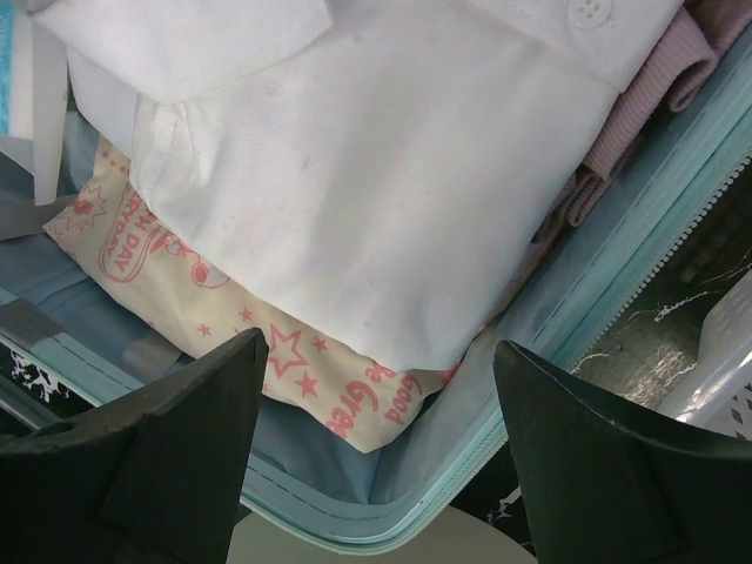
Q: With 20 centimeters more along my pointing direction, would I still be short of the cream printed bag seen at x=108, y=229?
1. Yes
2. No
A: 2
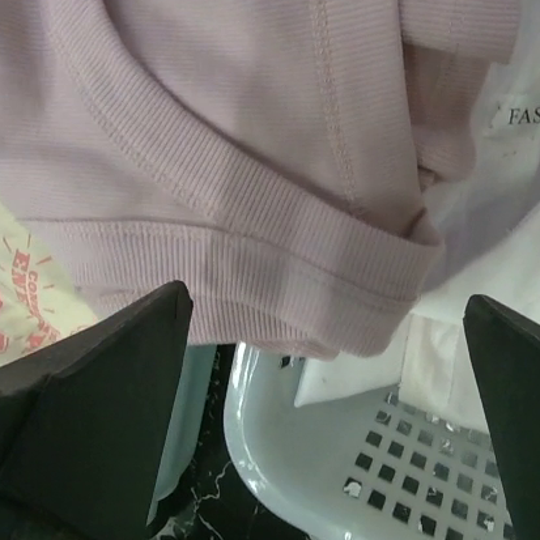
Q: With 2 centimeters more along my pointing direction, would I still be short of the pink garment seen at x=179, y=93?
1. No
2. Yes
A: 2
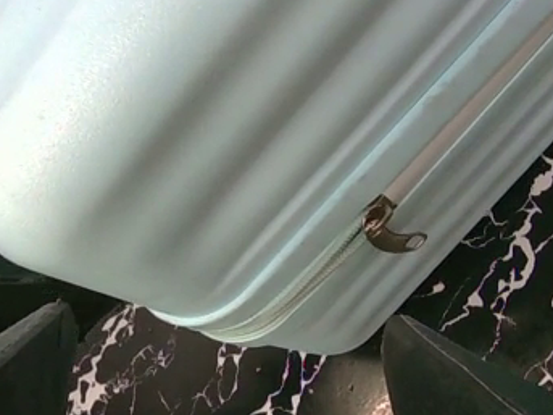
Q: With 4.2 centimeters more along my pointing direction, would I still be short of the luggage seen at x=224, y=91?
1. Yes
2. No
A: 1
